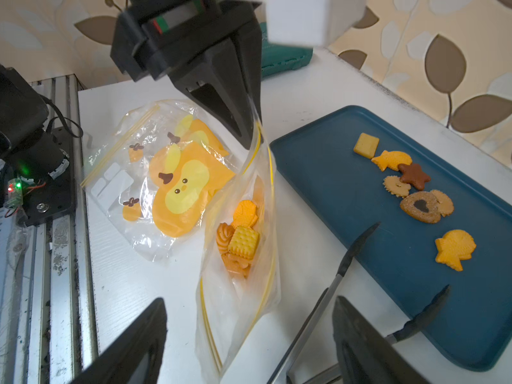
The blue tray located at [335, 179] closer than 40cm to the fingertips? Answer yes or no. yes
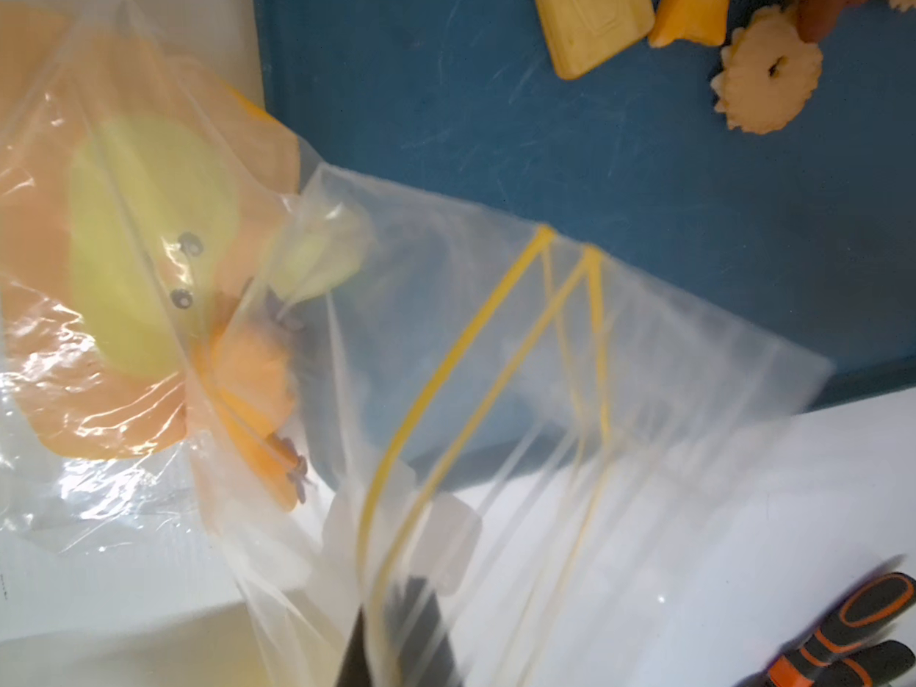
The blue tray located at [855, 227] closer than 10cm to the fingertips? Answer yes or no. no
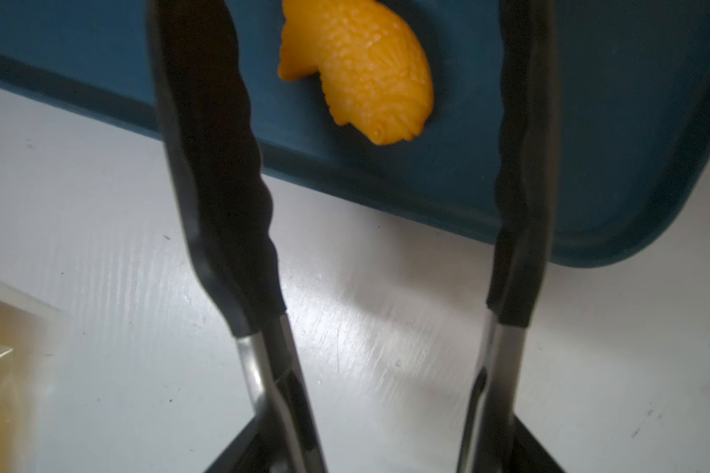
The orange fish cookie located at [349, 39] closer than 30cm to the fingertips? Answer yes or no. yes
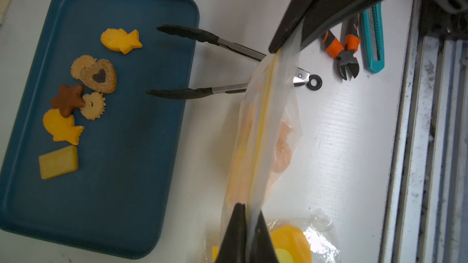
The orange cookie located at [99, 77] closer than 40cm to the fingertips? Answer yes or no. yes
